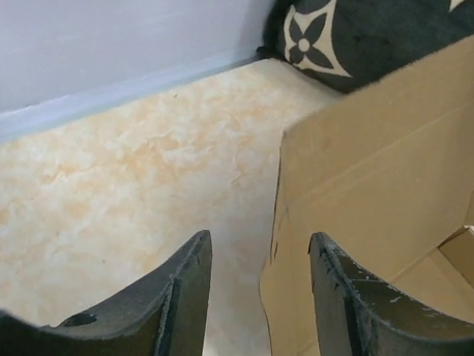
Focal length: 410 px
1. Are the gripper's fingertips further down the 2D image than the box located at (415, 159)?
yes
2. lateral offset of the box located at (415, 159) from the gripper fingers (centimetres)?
right: 11.9 centimetres
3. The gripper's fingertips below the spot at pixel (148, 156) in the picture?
yes
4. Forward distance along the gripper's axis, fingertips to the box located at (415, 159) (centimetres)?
14.5 centimetres
